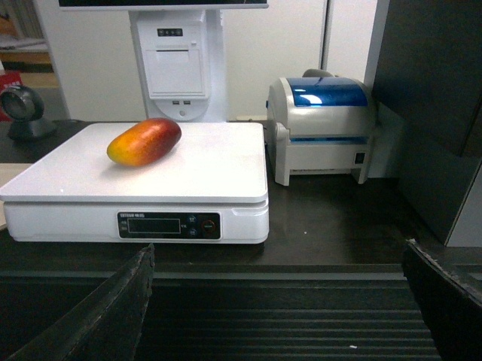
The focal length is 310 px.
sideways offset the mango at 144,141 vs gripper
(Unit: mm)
156 to the left
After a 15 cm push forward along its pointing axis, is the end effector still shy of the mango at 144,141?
Yes
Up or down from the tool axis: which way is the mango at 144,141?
down
